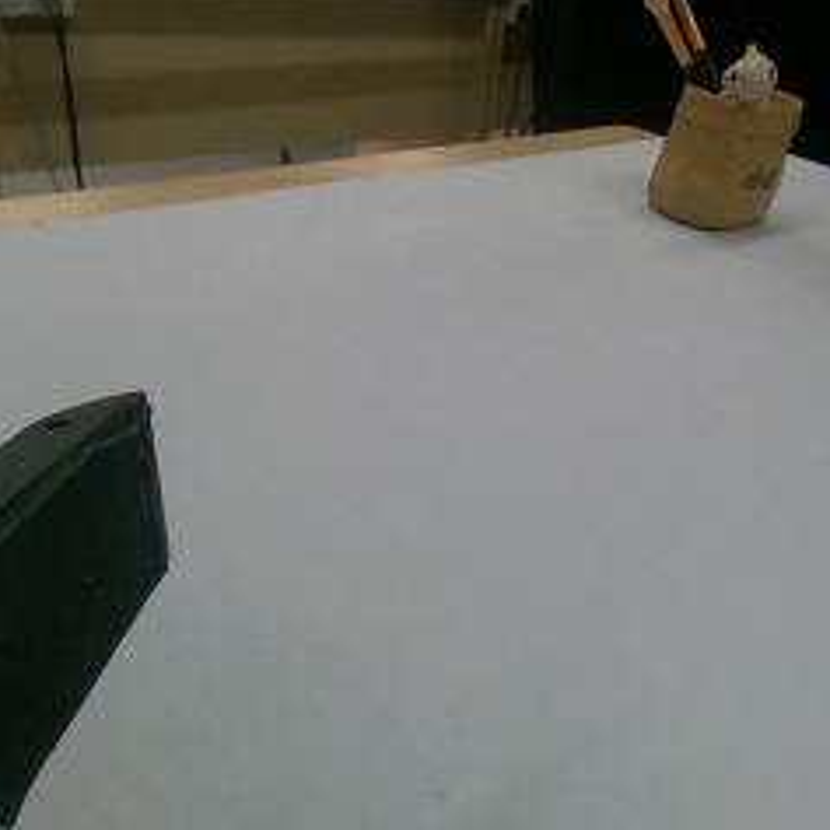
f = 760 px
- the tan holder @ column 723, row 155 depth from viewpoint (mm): 453
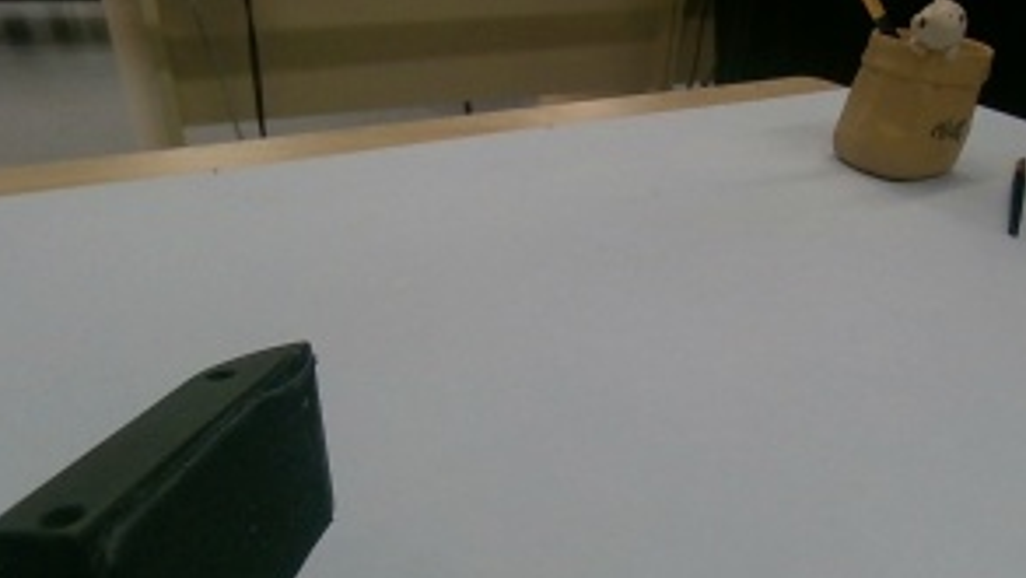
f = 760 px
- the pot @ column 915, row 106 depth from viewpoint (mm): 443
